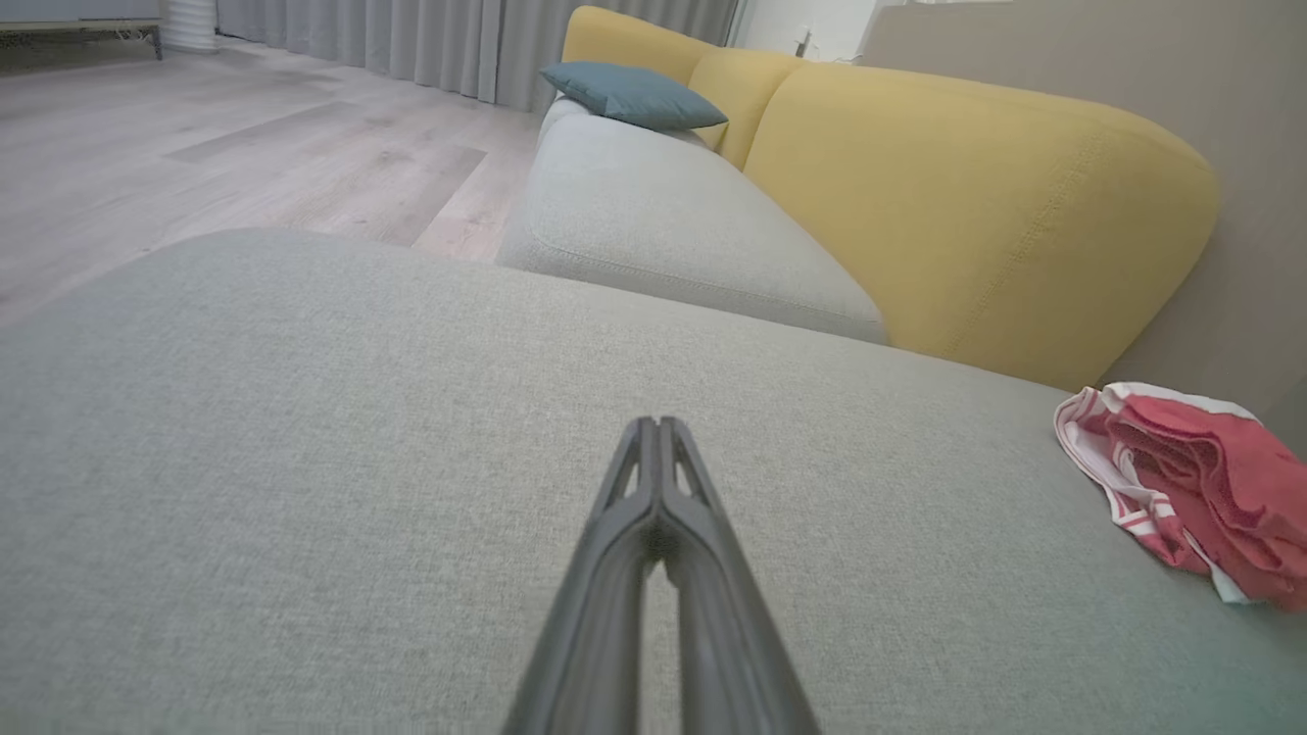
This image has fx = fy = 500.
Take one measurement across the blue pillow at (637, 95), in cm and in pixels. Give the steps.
Physical size ≈ 65.9 cm
Edge pixels: (541, 72), (726, 118)
Size in the image = √((726 - 541)² + (118 - 72)²) = 191 px
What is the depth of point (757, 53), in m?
1.831
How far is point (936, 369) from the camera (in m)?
0.496
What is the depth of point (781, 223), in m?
0.925
